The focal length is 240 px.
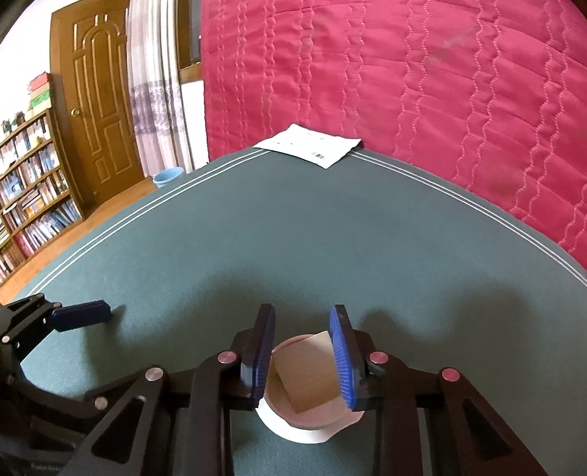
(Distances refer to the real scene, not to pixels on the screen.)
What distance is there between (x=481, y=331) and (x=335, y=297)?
0.116 metres

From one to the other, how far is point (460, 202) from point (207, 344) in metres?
0.308

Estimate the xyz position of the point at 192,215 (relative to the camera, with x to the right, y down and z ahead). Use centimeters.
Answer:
(-10.9, -2.5, 24.8)

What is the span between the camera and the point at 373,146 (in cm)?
35.5

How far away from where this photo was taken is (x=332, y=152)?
0.341 meters

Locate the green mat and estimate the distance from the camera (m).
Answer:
[339,237], 0.211 m

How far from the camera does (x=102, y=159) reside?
161.9 cm

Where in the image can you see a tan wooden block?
(308, 370)

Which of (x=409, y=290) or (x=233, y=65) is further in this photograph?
(x=233, y=65)

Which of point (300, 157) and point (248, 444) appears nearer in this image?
point (248, 444)

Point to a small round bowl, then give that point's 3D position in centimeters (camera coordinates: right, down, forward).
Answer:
(300, 430), at (0.2, 8.5, 8.3)

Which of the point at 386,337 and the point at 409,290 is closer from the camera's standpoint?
the point at 386,337

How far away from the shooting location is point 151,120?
1558mm

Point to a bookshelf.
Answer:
(24, 201)

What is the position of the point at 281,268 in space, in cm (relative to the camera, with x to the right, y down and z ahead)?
(-0.9, 2.4, 18.8)

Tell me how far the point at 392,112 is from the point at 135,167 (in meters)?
2.343

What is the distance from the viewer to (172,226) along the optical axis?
0.774 ft

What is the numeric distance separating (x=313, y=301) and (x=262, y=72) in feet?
1.601

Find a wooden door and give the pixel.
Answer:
[99, 111]

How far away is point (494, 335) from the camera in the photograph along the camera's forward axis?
0.407ft

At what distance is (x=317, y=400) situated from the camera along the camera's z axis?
0.096m

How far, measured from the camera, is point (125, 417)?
0.044 m
